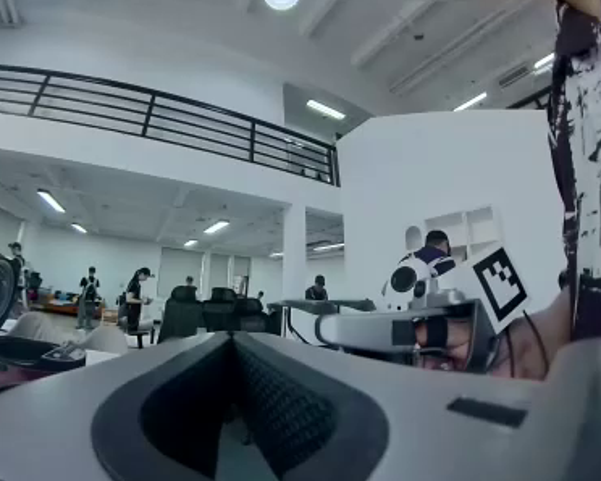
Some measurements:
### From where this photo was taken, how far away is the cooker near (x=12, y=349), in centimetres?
Close to 42.3 centimetres.

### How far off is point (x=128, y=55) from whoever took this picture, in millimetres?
Its depth is about 2424 millimetres.

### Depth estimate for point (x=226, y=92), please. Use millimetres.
Somewhere near 3396 millimetres.

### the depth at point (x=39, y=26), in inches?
58.1 inches or so.

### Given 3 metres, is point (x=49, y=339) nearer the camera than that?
Yep.

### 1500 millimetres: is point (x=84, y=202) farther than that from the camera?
Yep.

